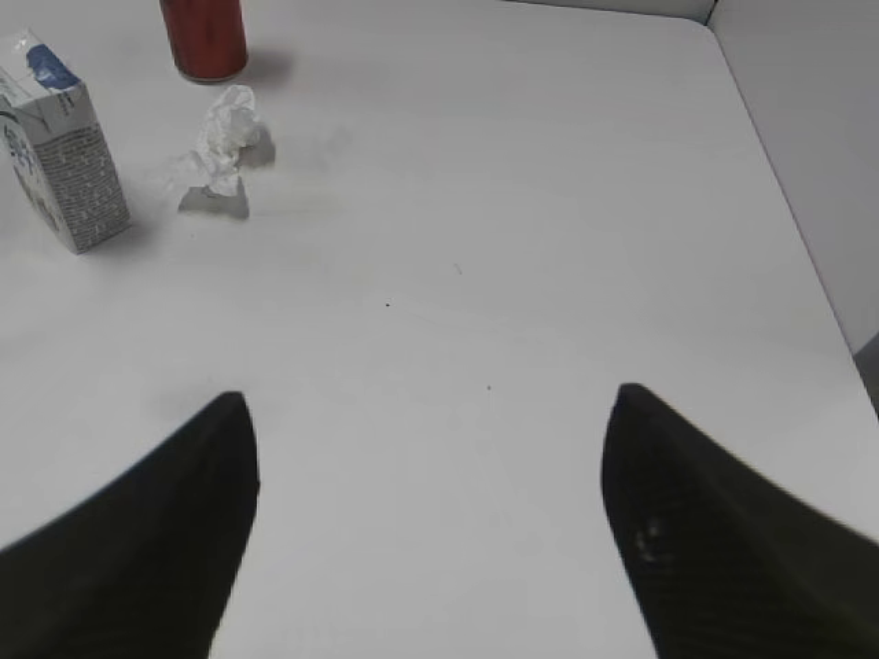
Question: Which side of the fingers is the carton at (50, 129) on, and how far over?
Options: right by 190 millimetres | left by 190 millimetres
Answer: left by 190 millimetres

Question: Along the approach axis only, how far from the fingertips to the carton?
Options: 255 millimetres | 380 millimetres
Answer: 255 millimetres

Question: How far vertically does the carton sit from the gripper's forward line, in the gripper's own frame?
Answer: Up by 11 millimetres

